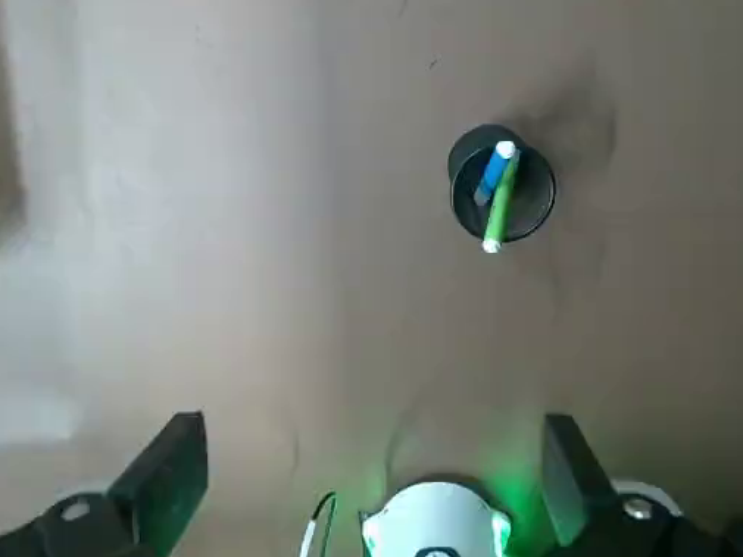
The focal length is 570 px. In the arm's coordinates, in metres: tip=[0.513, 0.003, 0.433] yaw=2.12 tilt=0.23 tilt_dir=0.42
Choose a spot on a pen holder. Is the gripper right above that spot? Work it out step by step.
Pen holder: at (530, 200)
Spot straight below the gripper: (415, 128)
Offset right in the picture ~ 0.103 m
Offset up in the picture ~ -0.048 m
Picture right, in the arm's axes = (cos(yaw), sin(yaw)) = (cos(2.12), sin(2.12)) = (-0.522, 0.853)
Picture up, in the arm's axes = (-sin(yaw), cos(yaw)) = (-0.853, -0.522)
Move = offset right * picture right + offset up * picture up = 0.103 * (-0.522, 0.853) + (-0.048) * (-0.853, -0.522) = (-0.013, 0.113) m
Target = tip + move = (0.513, 0.003) + (-0.013, 0.113) = (0.500, 0.116) m
Length of the move = sqrt((-0.013)**2 + 0.113**2) = 0.114 m
Lined up (within 0.02 m)? 0.114 >= 0.02, so no
